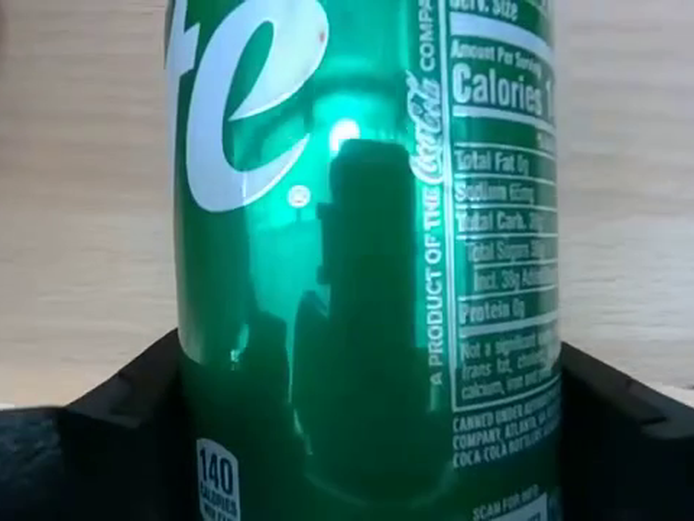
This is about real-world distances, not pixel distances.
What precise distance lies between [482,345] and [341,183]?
0.03 metres

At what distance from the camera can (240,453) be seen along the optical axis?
65mm

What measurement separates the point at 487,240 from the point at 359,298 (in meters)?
0.02

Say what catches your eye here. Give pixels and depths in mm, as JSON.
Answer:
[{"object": "green can", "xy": [357, 248], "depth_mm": 61}]

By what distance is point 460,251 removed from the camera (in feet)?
0.21

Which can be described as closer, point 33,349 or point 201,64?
point 201,64

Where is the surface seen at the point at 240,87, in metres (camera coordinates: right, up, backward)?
(-0.015, 0.024, -0.063)

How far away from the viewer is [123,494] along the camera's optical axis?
0.06 metres

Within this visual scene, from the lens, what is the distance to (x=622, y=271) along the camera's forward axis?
0.408 ft

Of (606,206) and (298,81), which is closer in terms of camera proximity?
(298,81)

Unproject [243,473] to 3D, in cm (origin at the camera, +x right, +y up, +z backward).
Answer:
(-1.5, -3.0, -6.5)

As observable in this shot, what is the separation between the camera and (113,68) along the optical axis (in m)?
0.12

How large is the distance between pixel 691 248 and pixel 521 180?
0.09 metres

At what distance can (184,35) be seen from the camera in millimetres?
68

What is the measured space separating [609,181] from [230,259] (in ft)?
0.35

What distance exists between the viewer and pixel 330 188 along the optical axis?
0.200 ft

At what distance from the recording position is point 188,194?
0.07 m
